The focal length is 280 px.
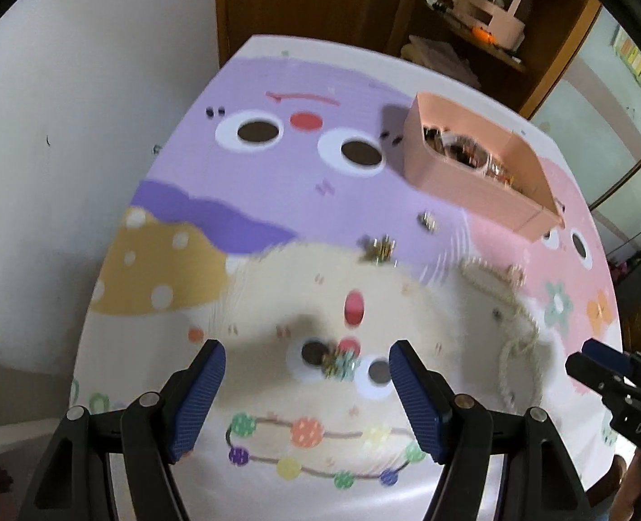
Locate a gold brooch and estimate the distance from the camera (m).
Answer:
(380, 247), 0.191 m

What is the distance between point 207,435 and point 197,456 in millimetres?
16

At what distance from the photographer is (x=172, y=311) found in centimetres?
16.2

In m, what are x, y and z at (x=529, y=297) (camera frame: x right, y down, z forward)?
(0.208, 0.033, 0.216)

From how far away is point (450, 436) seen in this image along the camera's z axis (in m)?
0.062

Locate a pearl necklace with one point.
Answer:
[533, 333]

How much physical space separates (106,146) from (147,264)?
2.401 feet

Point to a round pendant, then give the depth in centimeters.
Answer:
[428,220], 22.4 centimeters

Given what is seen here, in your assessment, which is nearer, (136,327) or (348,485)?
(348,485)

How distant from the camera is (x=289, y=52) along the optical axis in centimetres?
33.4

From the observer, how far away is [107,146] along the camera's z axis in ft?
1.938

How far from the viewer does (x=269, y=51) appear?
33.0 cm

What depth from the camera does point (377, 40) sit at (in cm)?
105.3

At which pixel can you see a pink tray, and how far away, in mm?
(477, 189), 217 mm

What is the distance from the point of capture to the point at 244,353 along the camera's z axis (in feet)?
0.523

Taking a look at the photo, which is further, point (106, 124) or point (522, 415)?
point (106, 124)

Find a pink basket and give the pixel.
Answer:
(491, 7)

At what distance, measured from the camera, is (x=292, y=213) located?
208 mm

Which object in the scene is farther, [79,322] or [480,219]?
[79,322]

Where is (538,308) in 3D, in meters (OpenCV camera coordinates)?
(0.220, 0.045, 0.213)

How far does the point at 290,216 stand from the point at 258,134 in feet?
0.329

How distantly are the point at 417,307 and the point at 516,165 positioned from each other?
0.265m
